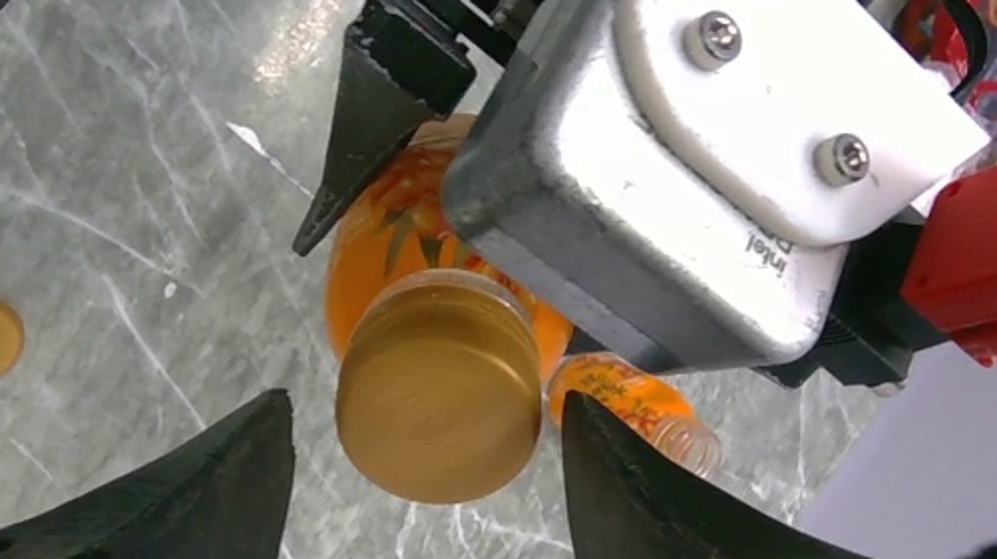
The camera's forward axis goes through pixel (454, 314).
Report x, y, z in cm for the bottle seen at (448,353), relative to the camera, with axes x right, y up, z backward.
(-0.1, -0.7, -14.0)
